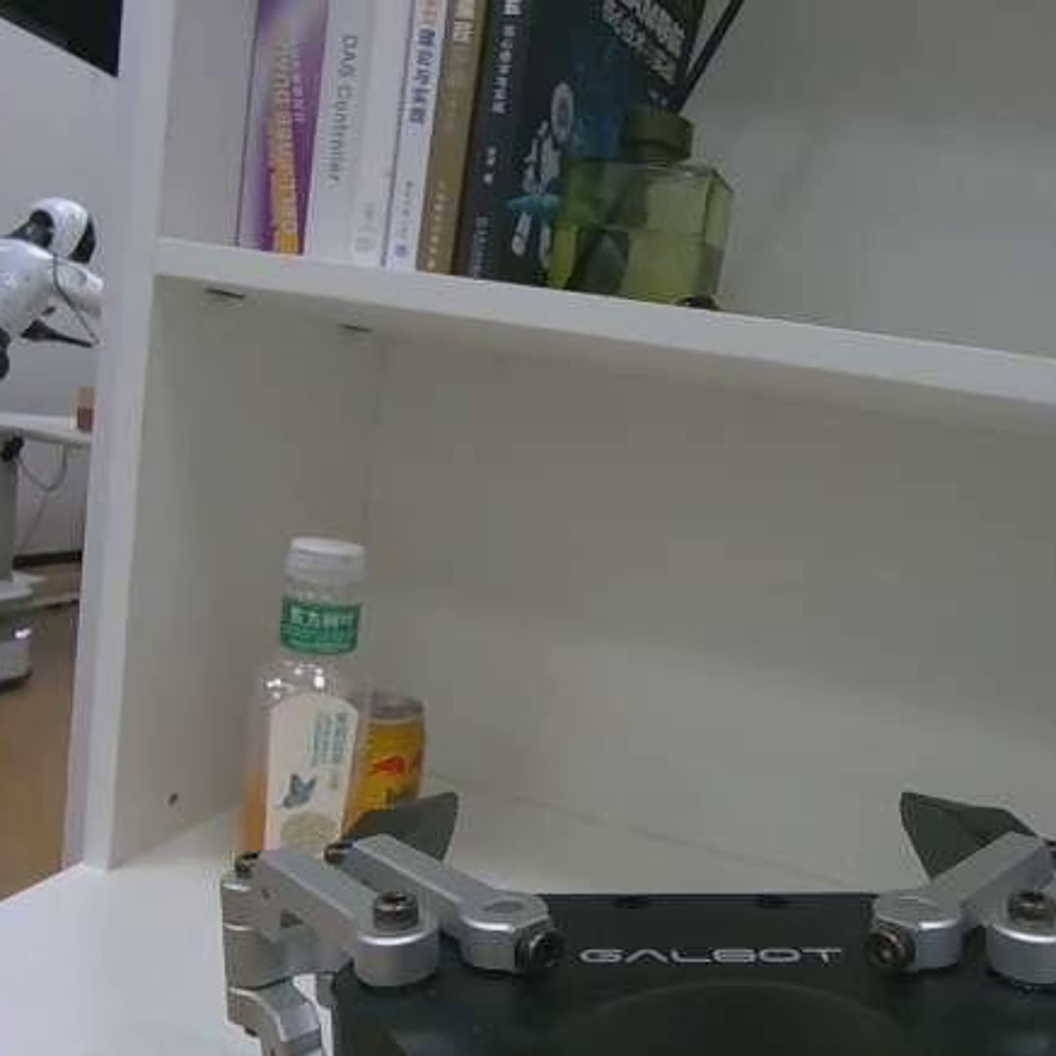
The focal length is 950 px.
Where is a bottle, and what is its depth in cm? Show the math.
Position in the image: (308, 694)
Endpoints: (253, 691), (364, 701)
Apparent span = sqrt((364 - 253)^2 + (701 - 691)^2) = 111 px
Physical span ≈ 5.7 cm
Depth = focal length * physical span / apparent span = 950 * 5.7 / 111 = 48.8 cm
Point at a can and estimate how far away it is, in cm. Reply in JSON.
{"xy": [395, 726], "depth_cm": 58.9}
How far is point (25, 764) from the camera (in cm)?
230.6
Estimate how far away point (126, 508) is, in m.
0.495
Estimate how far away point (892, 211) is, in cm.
60.9
